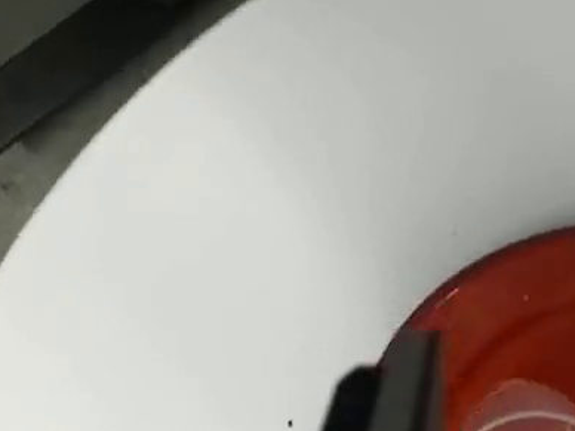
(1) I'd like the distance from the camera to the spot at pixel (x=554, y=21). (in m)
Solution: 0.537 m
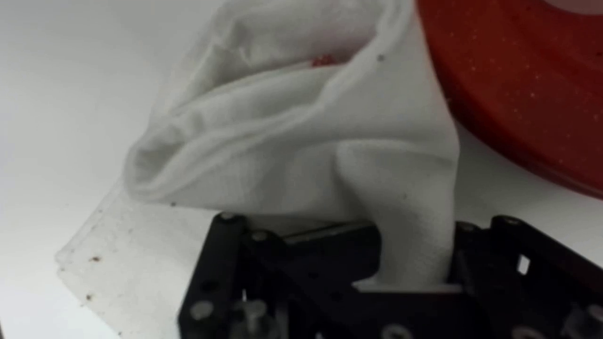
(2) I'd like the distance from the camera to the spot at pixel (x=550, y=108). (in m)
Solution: 0.138 m
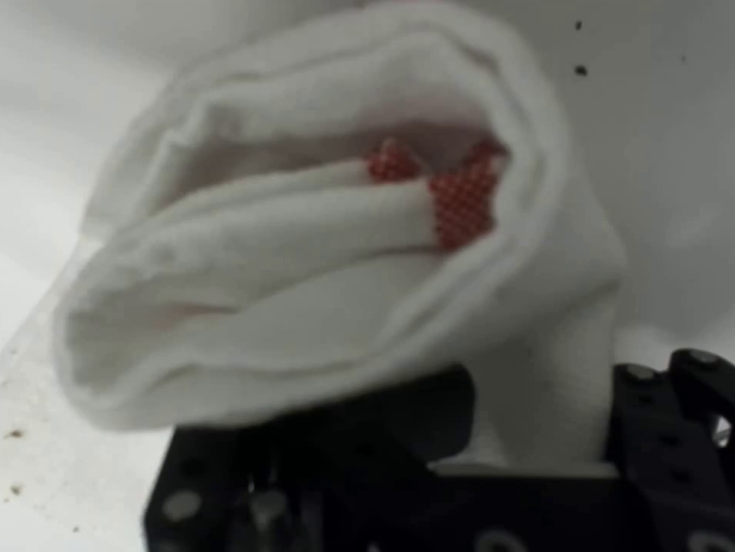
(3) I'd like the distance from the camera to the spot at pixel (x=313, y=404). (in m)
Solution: 0.119 m
